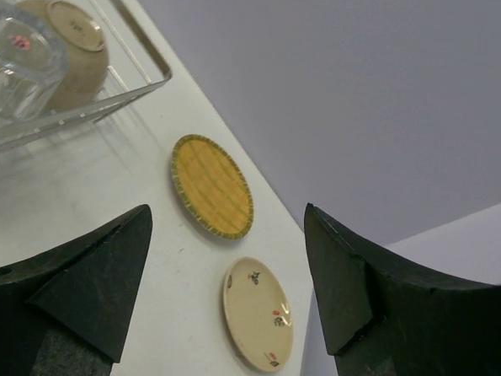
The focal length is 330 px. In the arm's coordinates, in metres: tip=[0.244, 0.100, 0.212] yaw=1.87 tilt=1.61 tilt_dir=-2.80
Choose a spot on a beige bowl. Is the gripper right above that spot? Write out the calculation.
Beige bowl: pixel (82, 36)
Going straight down, the gripper lands at: (29, 323)
Error right in the image ≈ -0.085 m, ignoring height (the point only appears right of the landing spot because of the viewpoint)
Error up in the image ≈ 0.231 m
Image right, in the arm's axes = (cos(yaw), sin(yaw)) = (cos(1.87), sin(1.87)) = (-0.295, 0.956)
Image up, in the arm's axes = (-sin(yaw), cos(yaw)) = (-0.956, -0.295)
Move = error right × image right + error up × image up = -0.085 × (-0.295, 0.956) + 0.231 × (-0.956, -0.295) = (-0.196, -0.149) m
Goal = tip + move = (0.244, 0.100) + (-0.196, -0.149) = (0.048, -0.049) m
Length of the move = √((-0.196)² + (-0.149)²) = 0.246 m
Lined up (within 0.02 m)? 0.246 ≥ 0.02, so no
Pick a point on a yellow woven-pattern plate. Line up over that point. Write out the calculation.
Yellow woven-pattern plate: pixel (210, 182)
Going straight down, the gripper lands at: (29, 323)
Error right in the image ≈ 0.174 m
Error up in the image ≈ 0.262 m
Image right, in the arm's axes = (cos(yaw), sin(yaw)) = (cos(1.87), sin(1.87)) = (-0.295, 0.956)
Image up, in the arm's axes = (-sin(yaw), cos(yaw)) = (-0.956, -0.295)
Move = error right × image right + error up × image up = 0.174 × (-0.295, 0.956) + 0.262 × (-0.956, -0.295) = (-0.302, 0.089) m
Goal = tip + move = (0.244, 0.100) + (-0.302, 0.089) = (-0.058, 0.189) m
Length of the move = √((-0.302)² + 0.089²) = 0.315 m
Lined up before moving (within 0.02 m)? 0.315 ≥ 0.02, so no
